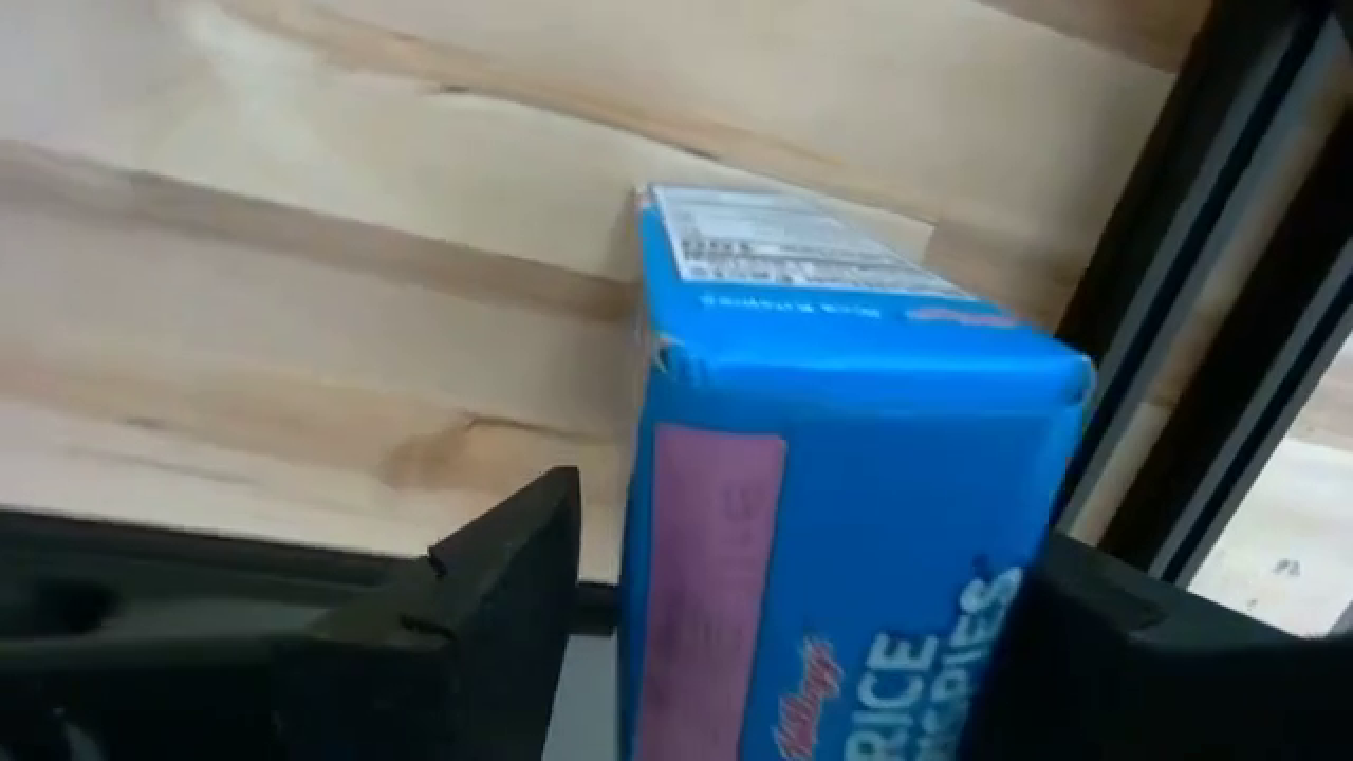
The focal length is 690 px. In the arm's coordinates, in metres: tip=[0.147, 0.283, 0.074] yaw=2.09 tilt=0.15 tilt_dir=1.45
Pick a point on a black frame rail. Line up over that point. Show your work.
Black frame rail: at (1248, 318)
Going straight down, the gripper lands at: (754, 497)
Offset right in the picture: about 0.167 m
Offset up in the picture: about -0.007 m, after correcting for the viewing angle (in raw pixels, the point is above the landing spot)
Picture right, in the arm's axes = (cos(yaw), sin(yaw)) = (cos(2.09), sin(2.09)) = (-0.496, 0.868)
Picture up, in the arm's axes = (-sin(yaw), cos(yaw)) = (-0.868, -0.496)
Move = offset right * picture right + offset up * picture up = 0.167 * (-0.496, 0.868) + (-0.007) * (-0.868, -0.496) = (-0.077, 0.148) m
Target = tip + move = (0.147, 0.283) + (-0.077, 0.148) = (0.070, 0.431) m
Distance to move = sqrt((-0.077)^2 + 0.148^2) = 0.167 m
Already lined up (within 0.02 m)? 0.167 >= 0.02, so no
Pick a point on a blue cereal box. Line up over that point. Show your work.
Blue cereal box: at (846, 508)
Going straight down, the gripper lands at: (754, 497)
Offset right in the picture: about -0.001 m
Offset up in the picture: about 0.027 m
Picture right, in the arm's axes = (cos(yaw), sin(yaw)) = (cos(2.09), sin(2.09)) = (-0.496, 0.868)
Picture up, in the arm's axes = (-sin(yaw), cos(yaw)) = (-0.868, -0.496)
Move = offset right * picture right + offset up * picture up = -0.001 * (-0.496, 0.868) + 0.027 * (-0.868, -0.496) = (-0.023, -0.014) m
Target = tip + move = (0.147, 0.283) + (-0.023, -0.014) = (0.124, 0.269) m
Distance to move = sqrt((-0.023)^2 + (-0.014)^2) = 0.027 m
Already lined up (within 0.02 m)? 0.027 >= 0.02, so no
